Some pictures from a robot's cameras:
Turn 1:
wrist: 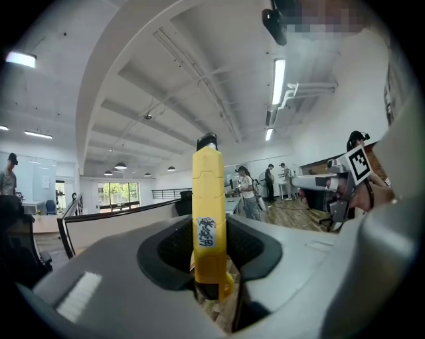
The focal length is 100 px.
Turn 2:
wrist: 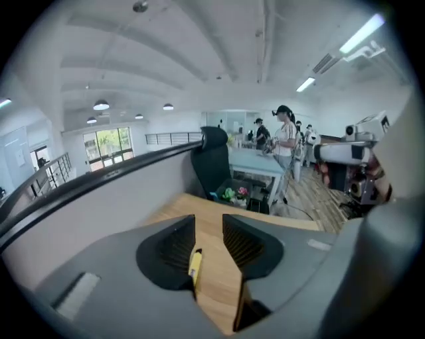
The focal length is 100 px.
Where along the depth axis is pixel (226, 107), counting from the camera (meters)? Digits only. 4.73
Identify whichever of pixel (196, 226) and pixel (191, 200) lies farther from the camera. pixel (191, 200)
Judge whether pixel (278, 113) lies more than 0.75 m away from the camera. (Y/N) Y
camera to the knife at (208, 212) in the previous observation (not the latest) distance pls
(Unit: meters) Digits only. 0.09
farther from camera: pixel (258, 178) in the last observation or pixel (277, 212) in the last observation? pixel (258, 178) in the last observation
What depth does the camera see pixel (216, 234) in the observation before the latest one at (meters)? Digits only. 0.09
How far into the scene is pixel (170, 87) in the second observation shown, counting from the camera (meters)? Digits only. 4.32
